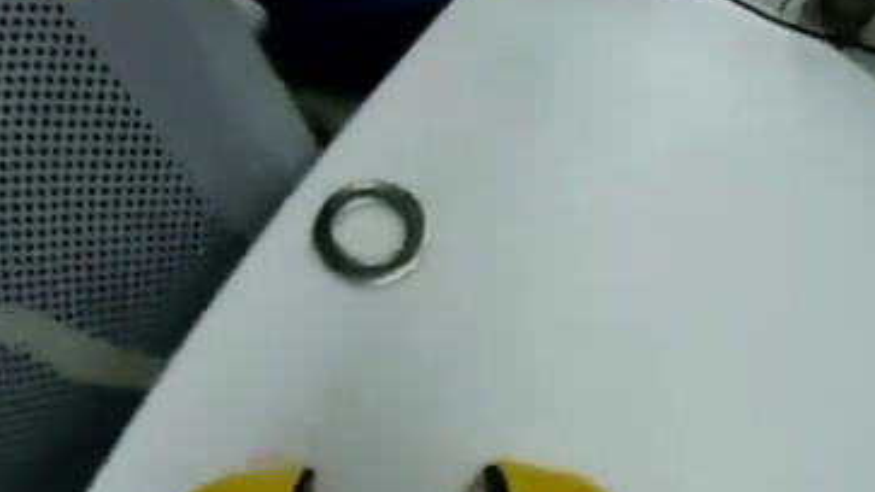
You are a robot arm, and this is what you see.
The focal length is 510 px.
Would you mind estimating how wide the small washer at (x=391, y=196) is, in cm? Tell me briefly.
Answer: About 3.4 cm across.
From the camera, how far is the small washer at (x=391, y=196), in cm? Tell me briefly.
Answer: Roughly 16.5 cm.
